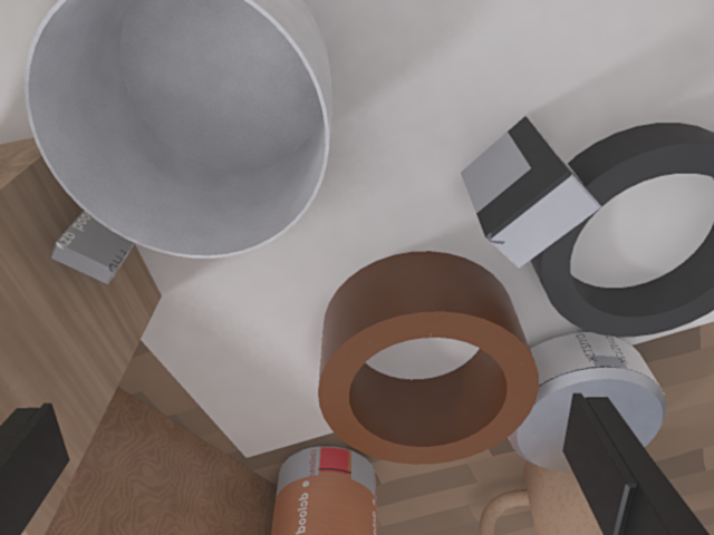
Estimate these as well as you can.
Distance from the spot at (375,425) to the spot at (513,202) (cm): 14 cm
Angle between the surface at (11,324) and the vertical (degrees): 0°
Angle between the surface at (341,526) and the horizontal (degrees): 90°
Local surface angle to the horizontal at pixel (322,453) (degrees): 89°
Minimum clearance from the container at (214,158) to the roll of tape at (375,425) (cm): 7 cm
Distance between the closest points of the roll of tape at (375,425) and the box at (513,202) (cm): 3 cm
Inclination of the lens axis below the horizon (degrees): 56°
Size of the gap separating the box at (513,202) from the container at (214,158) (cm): 6 cm
